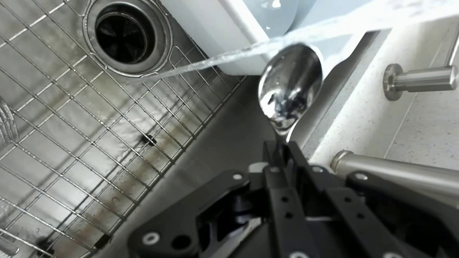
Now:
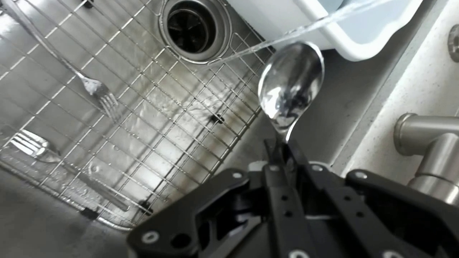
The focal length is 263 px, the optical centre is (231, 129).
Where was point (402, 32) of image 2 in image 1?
[342, 65]
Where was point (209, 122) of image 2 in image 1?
[138, 143]
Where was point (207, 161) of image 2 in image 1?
[132, 188]
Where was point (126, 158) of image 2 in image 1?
[22, 186]
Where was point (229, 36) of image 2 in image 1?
[169, 48]
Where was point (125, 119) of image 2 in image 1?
[25, 137]
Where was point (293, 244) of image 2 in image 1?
on the gripper
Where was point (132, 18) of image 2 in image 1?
[45, 15]
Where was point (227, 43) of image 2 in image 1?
[166, 56]
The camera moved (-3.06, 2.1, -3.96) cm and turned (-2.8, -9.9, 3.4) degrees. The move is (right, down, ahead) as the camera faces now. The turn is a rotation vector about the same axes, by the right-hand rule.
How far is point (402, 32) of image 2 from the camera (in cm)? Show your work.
Same point in image 1: (342, 65)
Lens distortion: small
Without the rotation = (342, 65) rotated by (2.8, 9.9, -3.4) degrees = (398, 36)
Disparity in x = 398 - 402 = -4 px, too small to triangulate
Estimated depth ~ 36.3 cm
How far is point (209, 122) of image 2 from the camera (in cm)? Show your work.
Same point in image 1: (138, 143)
Lens distortion: small
Without the rotation = (138, 143) rotated by (2.8, 9.9, -3.4) degrees = (187, 134)
Disparity in x = 187 - 209 = -22 px
Pixels from centre = 187 - 231 = -44 px
Depth = (focal length * move right - pixels from centre * move ahead) / disparity = (263 * (-3.06) - (-44) * (-3.96)) / (-22) = (-804.78 - 174.24) / (-22) = -979.02 / (-22) = 44.5 cm
